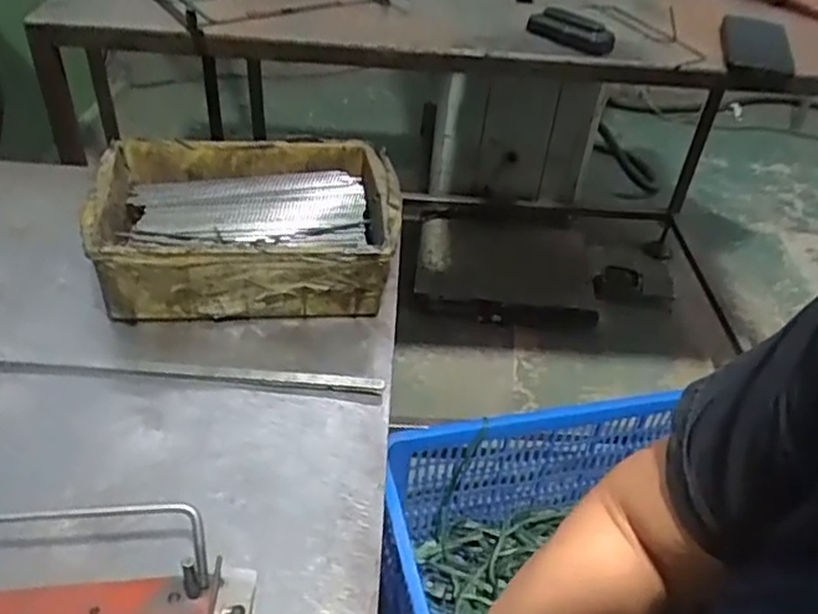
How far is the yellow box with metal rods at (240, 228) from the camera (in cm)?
63.1
